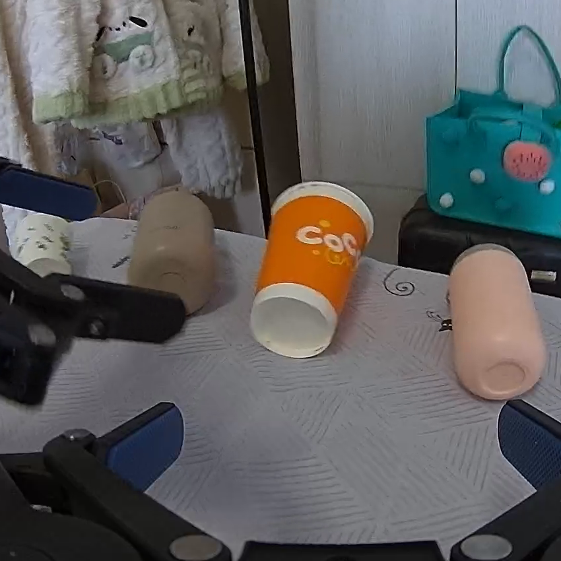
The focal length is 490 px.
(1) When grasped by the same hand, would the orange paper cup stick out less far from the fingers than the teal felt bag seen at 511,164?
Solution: yes
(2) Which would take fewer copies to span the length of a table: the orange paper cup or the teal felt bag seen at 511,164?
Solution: the teal felt bag
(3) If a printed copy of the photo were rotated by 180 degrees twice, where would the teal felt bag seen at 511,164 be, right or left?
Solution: right
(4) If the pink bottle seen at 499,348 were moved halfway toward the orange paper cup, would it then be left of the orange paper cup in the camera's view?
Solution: no
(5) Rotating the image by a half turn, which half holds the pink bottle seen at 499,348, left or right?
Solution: left
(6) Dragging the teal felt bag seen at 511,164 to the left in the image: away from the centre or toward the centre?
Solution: toward the centre
